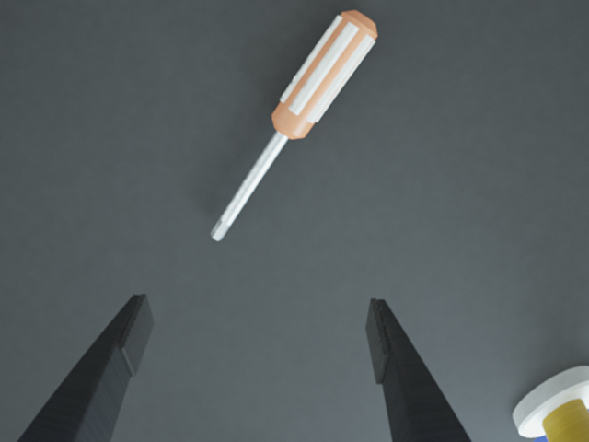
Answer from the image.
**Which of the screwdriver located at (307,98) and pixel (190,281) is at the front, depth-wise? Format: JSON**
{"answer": "screwdriver located at (307,98)"}

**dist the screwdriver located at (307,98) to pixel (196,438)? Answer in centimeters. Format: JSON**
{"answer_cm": 28.4}

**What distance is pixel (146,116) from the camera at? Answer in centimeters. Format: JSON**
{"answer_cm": 14.7}

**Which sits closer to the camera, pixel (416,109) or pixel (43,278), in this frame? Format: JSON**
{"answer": "pixel (416,109)"}

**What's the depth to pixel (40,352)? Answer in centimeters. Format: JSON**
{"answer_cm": 22.6}

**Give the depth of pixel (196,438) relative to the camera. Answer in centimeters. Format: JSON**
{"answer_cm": 28.5}

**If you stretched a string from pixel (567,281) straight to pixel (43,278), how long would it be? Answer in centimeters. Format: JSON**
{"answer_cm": 31.6}

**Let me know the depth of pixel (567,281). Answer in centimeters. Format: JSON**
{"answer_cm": 20.7}

